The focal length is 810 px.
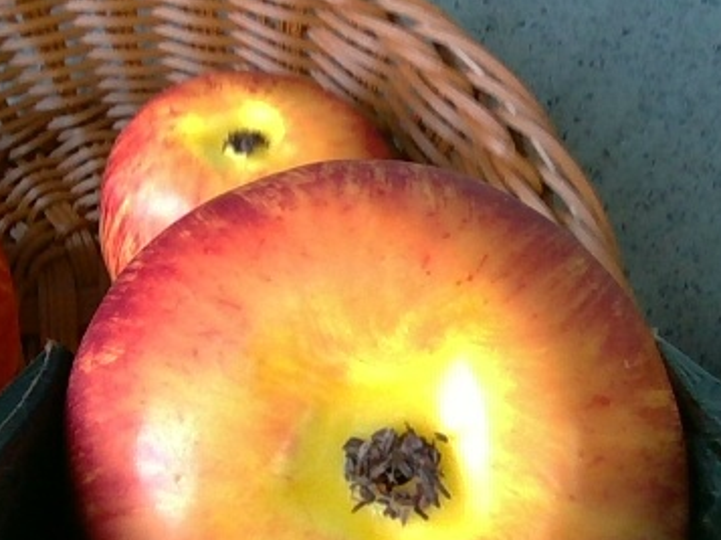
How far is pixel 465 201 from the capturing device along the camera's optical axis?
0.083 m

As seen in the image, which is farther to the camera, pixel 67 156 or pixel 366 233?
pixel 67 156

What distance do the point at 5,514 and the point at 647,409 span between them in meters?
0.059

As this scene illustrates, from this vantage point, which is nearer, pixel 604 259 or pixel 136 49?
pixel 604 259

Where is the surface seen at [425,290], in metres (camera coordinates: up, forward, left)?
(-0.002, 0.077, -0.006)

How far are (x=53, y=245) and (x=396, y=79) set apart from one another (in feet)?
0.359

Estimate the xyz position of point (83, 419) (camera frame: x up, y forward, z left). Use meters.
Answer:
(-0.015, 0.080, 0.028)

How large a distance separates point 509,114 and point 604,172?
0.299 feet

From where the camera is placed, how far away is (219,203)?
84 millimetres

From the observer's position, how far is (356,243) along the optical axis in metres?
0.078

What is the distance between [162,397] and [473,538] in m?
0.030

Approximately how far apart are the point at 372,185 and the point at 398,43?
0.122m

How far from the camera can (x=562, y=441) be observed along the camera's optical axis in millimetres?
75

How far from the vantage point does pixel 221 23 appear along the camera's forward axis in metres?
0.215

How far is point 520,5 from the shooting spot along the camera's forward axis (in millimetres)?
287

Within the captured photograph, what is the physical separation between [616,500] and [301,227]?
0.038 m

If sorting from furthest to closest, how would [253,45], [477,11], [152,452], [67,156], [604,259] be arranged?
[477,11], [67,156], [253,45], [604,259], [152,452]

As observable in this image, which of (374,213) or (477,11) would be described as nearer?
(374,213)

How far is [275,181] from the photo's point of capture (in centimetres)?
8.4

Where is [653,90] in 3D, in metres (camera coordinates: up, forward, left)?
(0.061, 0.277, -0.098)

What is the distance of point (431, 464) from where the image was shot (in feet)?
0.246

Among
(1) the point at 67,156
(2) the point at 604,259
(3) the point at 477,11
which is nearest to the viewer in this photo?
(2) the point at 604,259

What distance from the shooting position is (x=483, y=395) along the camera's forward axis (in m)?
0.076
